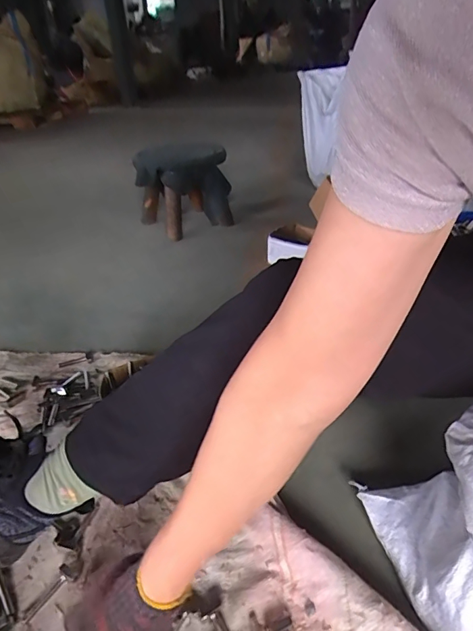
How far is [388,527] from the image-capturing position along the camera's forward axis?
1.575ft

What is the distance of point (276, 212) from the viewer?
1.490m

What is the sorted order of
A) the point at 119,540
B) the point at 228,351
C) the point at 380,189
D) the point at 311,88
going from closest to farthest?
the point at 380,189 < the point at 228,351 < the point at 119,540 < the point at 311,88

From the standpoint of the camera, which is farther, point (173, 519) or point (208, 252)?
point (208, 252)

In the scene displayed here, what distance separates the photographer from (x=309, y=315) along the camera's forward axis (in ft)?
0.875

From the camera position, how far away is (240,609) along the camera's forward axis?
43.7 centimetres

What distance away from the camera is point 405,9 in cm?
19.0

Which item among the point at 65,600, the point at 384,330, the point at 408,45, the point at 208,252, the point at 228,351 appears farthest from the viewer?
the point at 208,252

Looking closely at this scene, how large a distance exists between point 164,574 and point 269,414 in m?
0.157

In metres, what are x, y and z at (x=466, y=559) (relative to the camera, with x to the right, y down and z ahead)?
(0.198, 0.209, 0.377)

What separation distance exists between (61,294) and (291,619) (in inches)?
31.23

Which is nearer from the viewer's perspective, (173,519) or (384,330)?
(384,330)

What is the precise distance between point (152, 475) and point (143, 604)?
0.419 feet

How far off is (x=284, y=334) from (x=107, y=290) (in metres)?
0.800

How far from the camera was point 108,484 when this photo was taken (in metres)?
0.454

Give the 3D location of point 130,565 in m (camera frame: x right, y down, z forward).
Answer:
(-0.096, 0.226, 0.396)

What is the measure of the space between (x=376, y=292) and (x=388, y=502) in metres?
0.349

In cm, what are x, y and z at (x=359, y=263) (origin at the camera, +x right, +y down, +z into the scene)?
(6.7, -2.8, 23.9)

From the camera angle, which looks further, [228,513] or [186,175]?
[186,175]

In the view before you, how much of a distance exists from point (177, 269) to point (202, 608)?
2.547 feet

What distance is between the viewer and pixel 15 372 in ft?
2.556

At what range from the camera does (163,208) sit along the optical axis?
4.791 ft

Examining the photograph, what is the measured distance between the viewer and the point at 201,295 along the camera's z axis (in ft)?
3.334
